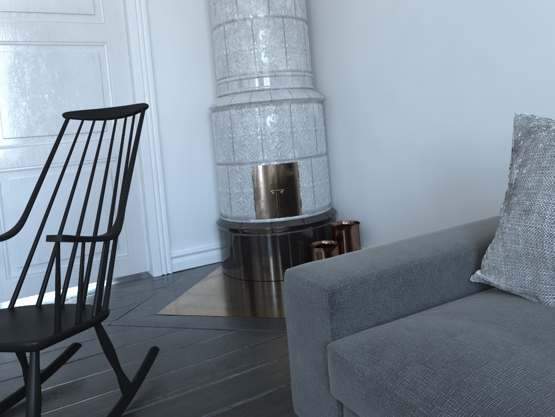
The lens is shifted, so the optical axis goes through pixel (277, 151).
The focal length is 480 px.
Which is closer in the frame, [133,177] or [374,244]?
[374,244]

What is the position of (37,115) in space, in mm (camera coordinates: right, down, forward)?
(-1397, -207, 2781)

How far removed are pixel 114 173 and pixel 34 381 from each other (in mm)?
1918

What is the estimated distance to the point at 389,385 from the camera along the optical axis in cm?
91

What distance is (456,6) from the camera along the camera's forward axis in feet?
6.88

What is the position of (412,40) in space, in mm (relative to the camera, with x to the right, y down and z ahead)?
(662, -545, 2346)

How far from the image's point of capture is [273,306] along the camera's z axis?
2324 mm

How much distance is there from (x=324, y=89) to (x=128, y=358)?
6.21 feet

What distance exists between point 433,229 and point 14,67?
2.46 m

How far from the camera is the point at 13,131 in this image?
272 centimetres

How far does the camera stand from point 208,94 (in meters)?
3.23

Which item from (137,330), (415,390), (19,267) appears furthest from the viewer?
(19,267)

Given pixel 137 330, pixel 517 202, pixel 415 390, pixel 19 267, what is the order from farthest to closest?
pixel 19 267, pixel 137 330, pixel 517 202, pixel 415 390

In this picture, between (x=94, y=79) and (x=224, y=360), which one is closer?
(x=224, y=360)

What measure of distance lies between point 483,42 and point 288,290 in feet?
4.54

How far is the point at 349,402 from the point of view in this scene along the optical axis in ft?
3.30

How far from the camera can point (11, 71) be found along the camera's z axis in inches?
107

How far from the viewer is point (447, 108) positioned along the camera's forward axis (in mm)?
2194

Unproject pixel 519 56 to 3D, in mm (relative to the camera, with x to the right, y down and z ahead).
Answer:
(945, -369, 1863)

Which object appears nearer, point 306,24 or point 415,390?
point 415,390

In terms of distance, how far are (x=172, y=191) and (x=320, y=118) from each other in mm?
1069

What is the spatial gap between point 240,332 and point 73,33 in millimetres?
2005

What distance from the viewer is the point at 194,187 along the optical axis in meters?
3.18
